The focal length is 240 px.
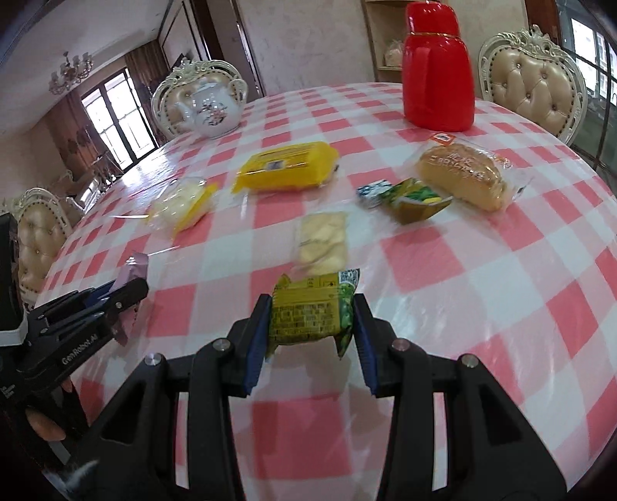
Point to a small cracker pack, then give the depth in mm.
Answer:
(322, 243), 181 mm

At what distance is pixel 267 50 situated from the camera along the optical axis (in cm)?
117.2

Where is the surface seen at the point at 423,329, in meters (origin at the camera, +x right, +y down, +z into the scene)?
(0.071, 0.055, 0.131)

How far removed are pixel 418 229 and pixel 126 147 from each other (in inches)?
213.55

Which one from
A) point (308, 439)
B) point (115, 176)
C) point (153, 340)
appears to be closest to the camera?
point (308, 439)

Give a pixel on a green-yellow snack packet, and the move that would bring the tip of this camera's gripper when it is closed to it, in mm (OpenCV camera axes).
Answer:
[312,312], offset (0, -4, -23)

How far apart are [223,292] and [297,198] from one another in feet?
0.422

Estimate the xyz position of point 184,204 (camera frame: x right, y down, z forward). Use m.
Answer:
(-0.142, -0.043, 0.239)

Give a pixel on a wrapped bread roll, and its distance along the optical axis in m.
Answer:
(463, 177), 0.174 m

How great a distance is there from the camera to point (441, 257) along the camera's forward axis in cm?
16.4

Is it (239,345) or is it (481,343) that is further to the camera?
(481,343)

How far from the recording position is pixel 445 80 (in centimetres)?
24.5

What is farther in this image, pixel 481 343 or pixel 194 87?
pixel 194 87

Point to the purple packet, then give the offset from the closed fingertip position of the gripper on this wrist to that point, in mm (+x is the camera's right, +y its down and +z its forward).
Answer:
(135, 270), offset (-155, -11, 36)

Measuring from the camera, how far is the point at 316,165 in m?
0.231

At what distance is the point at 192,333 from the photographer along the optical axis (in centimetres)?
16.2

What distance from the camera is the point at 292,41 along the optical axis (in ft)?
3.217

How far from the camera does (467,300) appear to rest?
135 millimetres

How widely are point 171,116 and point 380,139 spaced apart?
1148 millimetres

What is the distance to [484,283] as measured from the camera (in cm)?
13.9

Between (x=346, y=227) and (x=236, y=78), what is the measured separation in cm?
131.6
